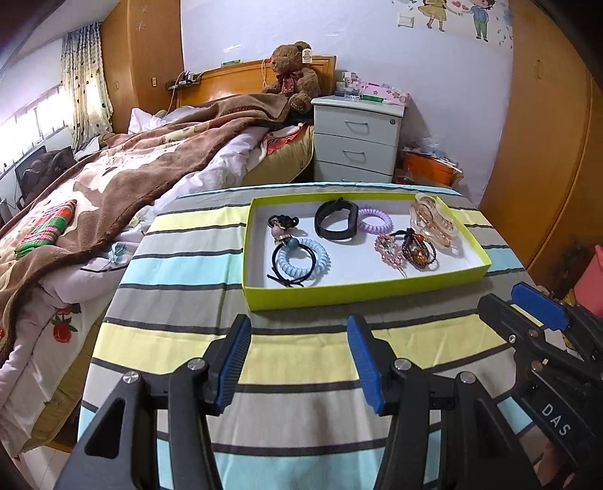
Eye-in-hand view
> Along the viewing direction, how far away is the point at (370,213)?
311 mm
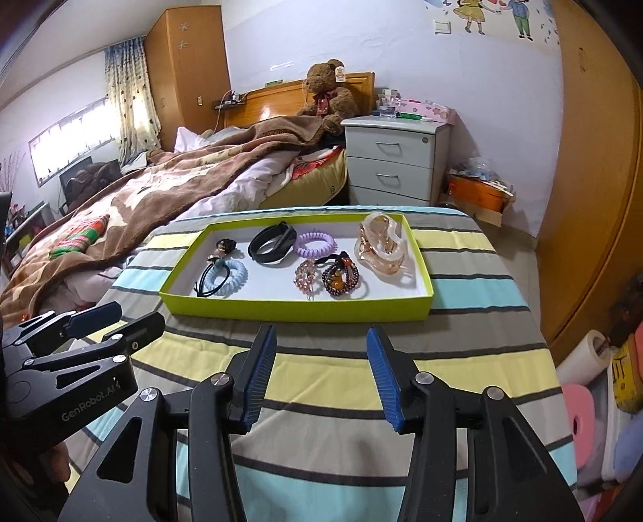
> Along the viewing direction, how far away is the point at (320,190)?
993 mm
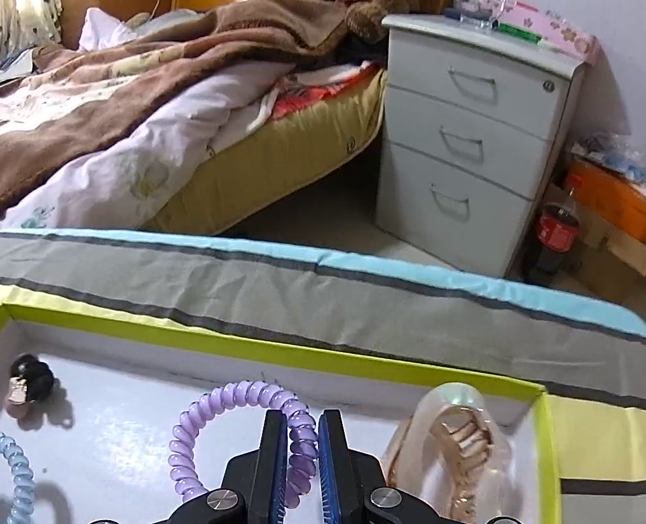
> Along the viewing direction, how far away is the point at (437,521)?
64 mm
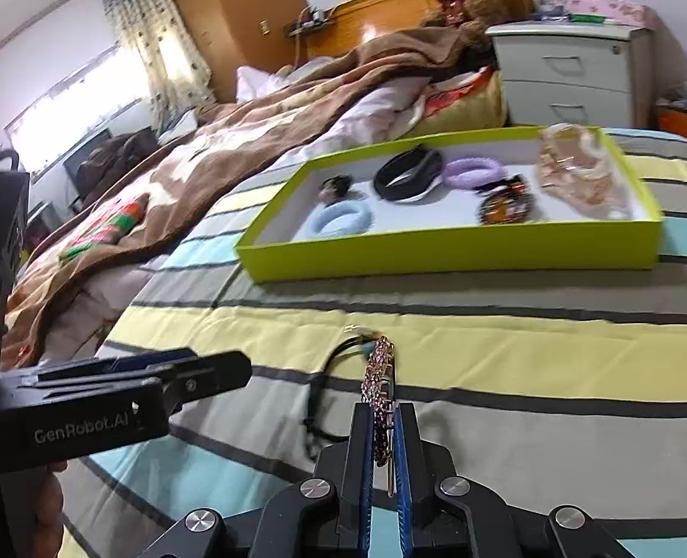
> Along the viewing direction, how far away is the point at (365,169)?
345 mm
